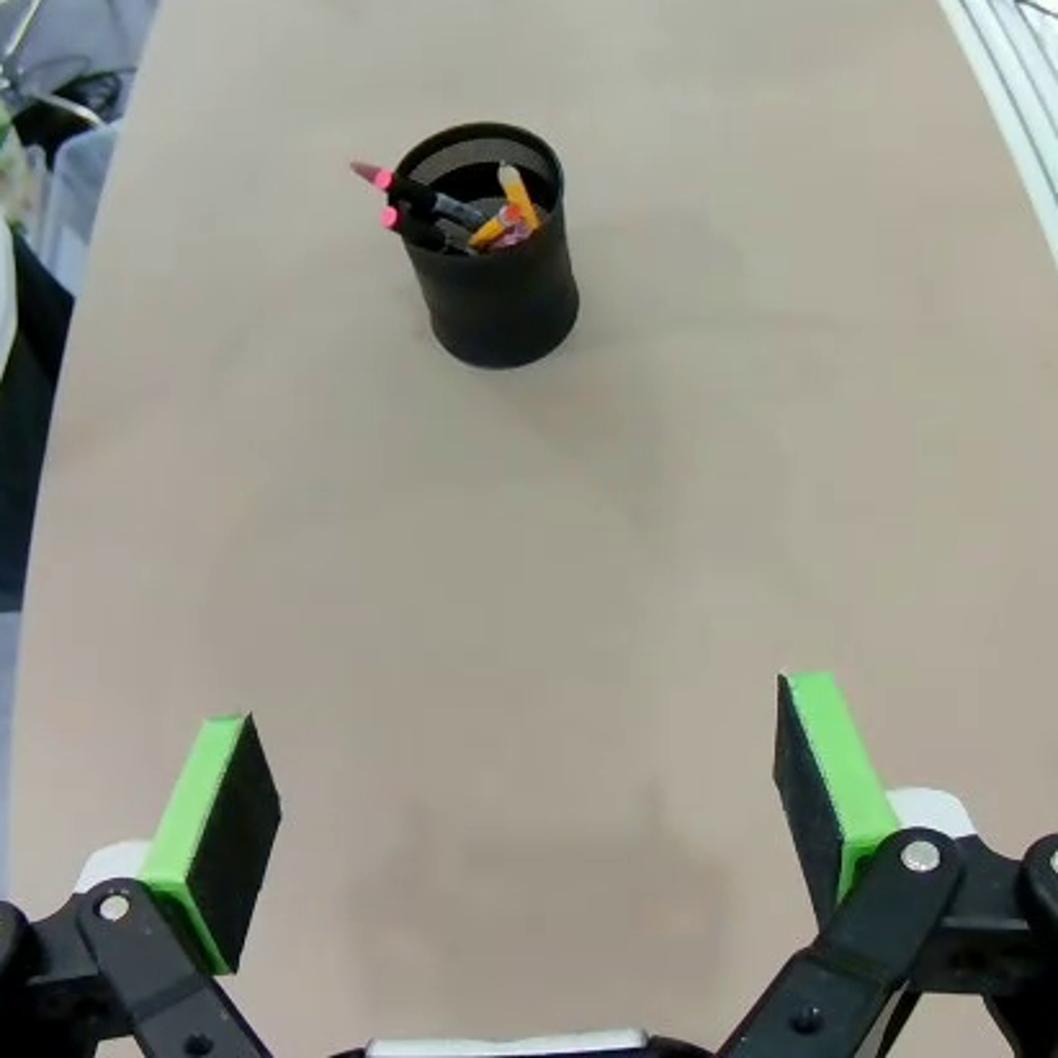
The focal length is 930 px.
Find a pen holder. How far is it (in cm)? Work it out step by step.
Location: (500, 305)
Endpoints: (472, 124), (504, 366)
Size in the image = √((504 - 472)² + (366 - 124)²) = 244 px
True size ≈ 12.5 cm
Depth = focal length · true size / size in the image = 930 · 12.5 / 244 = 47.6 cm
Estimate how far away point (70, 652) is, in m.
0.461
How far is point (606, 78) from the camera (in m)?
0.570
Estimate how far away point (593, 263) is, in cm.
51.3
